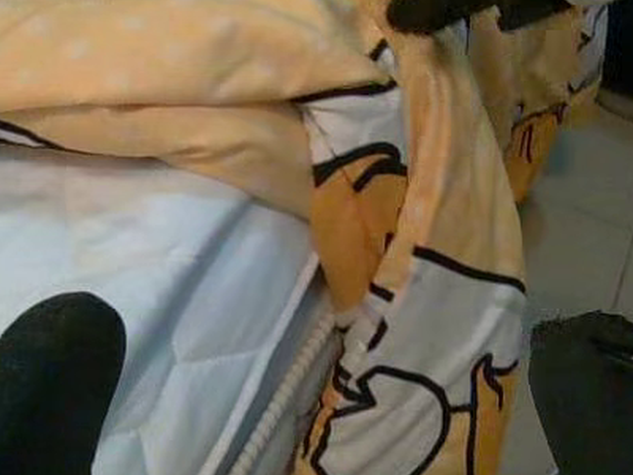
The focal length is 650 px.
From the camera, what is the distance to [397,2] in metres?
0.33

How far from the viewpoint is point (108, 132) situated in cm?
31.1

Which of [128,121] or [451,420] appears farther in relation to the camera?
[451,420]

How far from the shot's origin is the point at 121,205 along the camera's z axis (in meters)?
0.32

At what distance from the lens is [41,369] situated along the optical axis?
7.2 centimetres

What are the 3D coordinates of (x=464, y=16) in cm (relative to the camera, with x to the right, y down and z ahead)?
(6.8, -10.2, 31.5)

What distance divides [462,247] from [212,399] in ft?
0.55

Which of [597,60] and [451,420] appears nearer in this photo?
[451,420]

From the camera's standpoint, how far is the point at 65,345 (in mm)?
79

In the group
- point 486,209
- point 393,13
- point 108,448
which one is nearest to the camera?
point 108,448

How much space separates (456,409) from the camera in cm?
42.3

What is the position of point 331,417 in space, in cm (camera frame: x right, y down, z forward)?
(0.9, 11.2, 40.0)

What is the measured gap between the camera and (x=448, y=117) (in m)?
0.36

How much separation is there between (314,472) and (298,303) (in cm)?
11.9

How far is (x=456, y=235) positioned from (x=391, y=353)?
78 millimetres

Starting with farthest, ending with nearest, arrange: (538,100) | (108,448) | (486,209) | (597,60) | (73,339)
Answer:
(597,60) → (538,100) → (486,209) → (108,448) → (73,339)

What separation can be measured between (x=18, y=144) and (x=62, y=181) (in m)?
0.03

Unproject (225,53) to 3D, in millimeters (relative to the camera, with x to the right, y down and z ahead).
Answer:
(-44, -88, 319)

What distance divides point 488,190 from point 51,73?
254 millimetres

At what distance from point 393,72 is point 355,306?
13.4cm

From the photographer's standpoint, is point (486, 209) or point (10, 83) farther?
point (486, 209)

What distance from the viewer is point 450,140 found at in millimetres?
365

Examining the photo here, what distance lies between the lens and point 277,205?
348 mm
